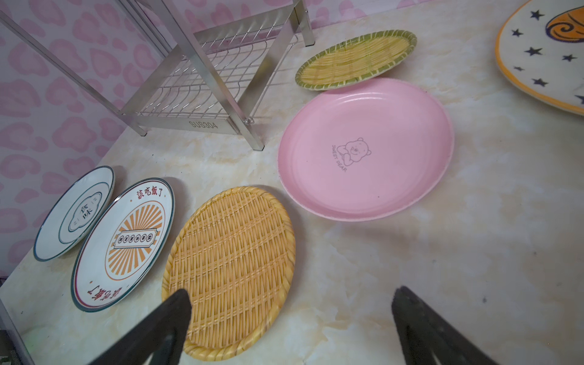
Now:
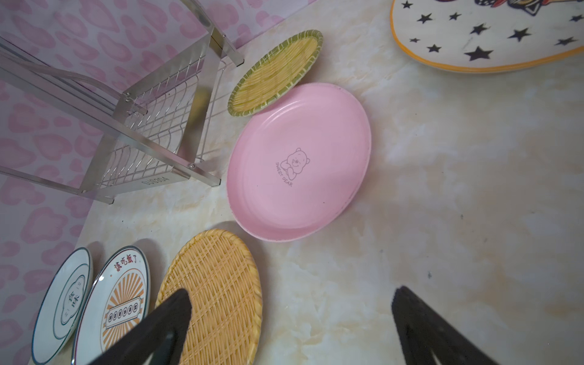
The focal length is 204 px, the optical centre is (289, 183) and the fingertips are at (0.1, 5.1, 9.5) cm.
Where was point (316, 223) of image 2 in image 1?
[367, 213]
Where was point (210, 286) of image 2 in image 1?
[236, 240]
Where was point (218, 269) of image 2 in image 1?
[248, 227]
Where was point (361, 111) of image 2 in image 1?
[446, 121]
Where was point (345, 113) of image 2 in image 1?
[423, 118]
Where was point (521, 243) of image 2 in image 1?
out of view
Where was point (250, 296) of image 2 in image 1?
[281, 261]
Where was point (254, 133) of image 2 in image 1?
[316, 110]
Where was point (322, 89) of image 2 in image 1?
[405, 88]
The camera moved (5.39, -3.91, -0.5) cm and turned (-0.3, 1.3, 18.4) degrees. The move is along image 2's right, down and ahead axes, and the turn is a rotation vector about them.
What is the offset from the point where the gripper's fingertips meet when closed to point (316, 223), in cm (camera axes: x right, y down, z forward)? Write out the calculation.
Same point in image 1: (367, 213)
Lens distortion: small
With the camera's turn undone = (367, 213) rotated by (0.3, -1.3, -18.4) degrees = (367, 186)
Disparity in x = 367 - 316 = 51 px
Pixels from centre = 367 - 289 = 78 px
Depth = (focal length * move right - pixels from centre * move ahead) / disparity = (204 * 5.39 - 78 * (-0.5)) / 51 = (1099.56 - (-39)) / 51 = 1138.56 / 51 = 22.3 cm
Right of the camera ≈ 3.0 cm
Down from the camera ≈ 4.0 cm
Offset = (right, down, depth) - fingertips = (3.0, 4.0, 22.3) - (0.1, 5.1, 9.5) = (2.9, -1.1, 12.8) cm
If I closed now, would that point be between the fingertips? no
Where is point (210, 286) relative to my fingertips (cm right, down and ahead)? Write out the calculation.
Same point in image 1: (236, 240)
Lens distortion: small
With the camera's turn undone = (236, 240) rotated by (0.3, -1.3, -18.4) degrees = (252, 254)
Disparity in x = 252 - 210 = 42 px
Pixels from centre = 252 - 289 = -37 px
Depth = (focal length * move right - pixels from centre * move ahead) / disparity = (204 * 5.39 - (-37) * (-0.5)) / 42 = (1099.56 - 18.5) / 42 = 1081.06 / 42 = 25.7 cm
Right of the camera ≈ -9.9 cm
Down from the camera ≈ 12.0 cm
Offset = (right, down, depth) - fingertips = (-9.9, 12.0, 25.7) - (0.1, 5.1, 9.5) = (-10.0, 6.9, 16.2) cm
If I closed now, would that point be between the fingertips? no
